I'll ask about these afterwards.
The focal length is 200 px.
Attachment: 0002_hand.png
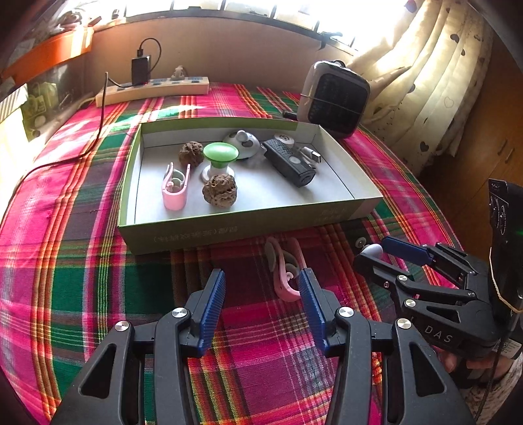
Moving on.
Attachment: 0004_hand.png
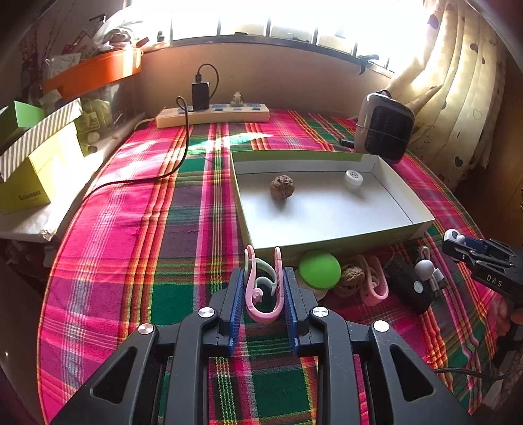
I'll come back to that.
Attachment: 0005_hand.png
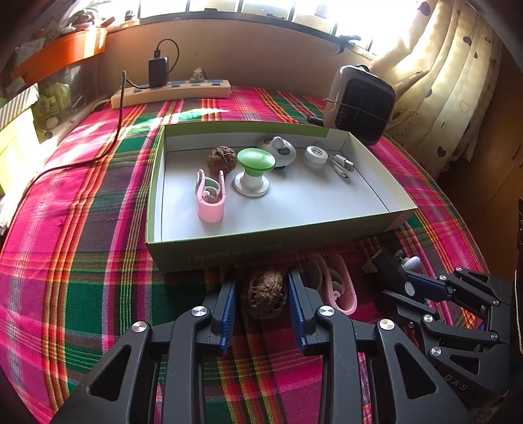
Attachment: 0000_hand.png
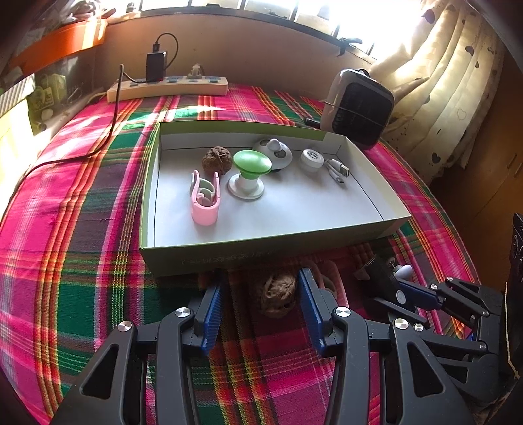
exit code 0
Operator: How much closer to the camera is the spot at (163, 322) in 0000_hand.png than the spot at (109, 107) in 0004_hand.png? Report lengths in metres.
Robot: 0.251 m
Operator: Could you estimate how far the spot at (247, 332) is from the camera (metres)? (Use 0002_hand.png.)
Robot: 0.117 m
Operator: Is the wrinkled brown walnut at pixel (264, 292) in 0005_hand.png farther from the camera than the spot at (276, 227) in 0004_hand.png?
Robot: no
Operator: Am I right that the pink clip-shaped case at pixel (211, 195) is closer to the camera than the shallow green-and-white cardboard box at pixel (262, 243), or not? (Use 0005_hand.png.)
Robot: no
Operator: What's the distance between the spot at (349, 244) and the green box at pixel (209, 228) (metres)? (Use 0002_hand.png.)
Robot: 0.132 m
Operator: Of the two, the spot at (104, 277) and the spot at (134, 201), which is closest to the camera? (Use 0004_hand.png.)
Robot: the spot at (104, 277)
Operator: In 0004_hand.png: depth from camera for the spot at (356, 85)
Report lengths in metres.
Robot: 0.485 m
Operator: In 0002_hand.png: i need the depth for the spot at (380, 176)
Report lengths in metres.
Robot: 0.299 m
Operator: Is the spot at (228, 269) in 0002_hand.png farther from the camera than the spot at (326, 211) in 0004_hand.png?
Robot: no
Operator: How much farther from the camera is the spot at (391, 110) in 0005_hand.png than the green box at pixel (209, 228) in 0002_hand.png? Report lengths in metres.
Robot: 0.124 m
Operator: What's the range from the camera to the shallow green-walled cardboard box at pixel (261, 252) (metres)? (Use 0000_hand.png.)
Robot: 0.122 m
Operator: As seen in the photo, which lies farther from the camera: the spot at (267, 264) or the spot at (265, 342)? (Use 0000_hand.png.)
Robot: the spot at (267, 264)
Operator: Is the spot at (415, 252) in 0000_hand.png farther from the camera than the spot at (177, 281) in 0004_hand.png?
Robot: yes
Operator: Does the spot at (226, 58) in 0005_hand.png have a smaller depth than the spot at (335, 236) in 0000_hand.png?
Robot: no
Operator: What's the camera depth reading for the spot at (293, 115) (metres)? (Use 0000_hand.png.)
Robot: 0.349 m
